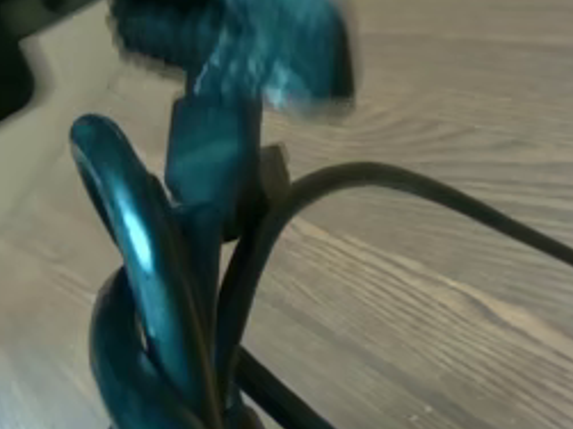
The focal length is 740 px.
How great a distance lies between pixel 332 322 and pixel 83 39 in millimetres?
646

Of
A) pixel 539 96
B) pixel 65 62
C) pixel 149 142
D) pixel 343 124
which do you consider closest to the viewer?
pixel 539 96

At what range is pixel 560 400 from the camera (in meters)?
0.45

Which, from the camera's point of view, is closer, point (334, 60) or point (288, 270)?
point (334, 60)

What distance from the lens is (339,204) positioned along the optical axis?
0.64m

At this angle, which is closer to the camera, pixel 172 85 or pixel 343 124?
pixel 343 124

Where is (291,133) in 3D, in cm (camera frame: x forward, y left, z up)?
(73.1, -0.3, 8.1)

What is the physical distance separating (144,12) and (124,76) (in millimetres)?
937

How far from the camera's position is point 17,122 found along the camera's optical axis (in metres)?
1.00

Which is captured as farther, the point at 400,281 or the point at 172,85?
the point at 172,85

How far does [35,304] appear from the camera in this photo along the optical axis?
0.84 meters

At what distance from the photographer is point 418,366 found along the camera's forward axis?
20.15 inches

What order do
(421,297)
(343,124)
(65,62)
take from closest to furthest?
(421,297), (343,124), (65,62)

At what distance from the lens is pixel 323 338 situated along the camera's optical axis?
1.869ft

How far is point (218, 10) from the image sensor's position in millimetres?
116

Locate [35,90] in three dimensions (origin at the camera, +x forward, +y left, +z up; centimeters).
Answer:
(14.3, 5.0, 2.5)

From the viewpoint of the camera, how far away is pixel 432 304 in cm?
53.2

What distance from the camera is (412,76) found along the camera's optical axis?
0.68 m

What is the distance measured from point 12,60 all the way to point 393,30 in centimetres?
62.9

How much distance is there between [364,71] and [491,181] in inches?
8.35

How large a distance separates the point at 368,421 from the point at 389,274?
0.363 feet

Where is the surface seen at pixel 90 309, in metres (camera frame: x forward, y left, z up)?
(0.770, 0.207, -0.099)
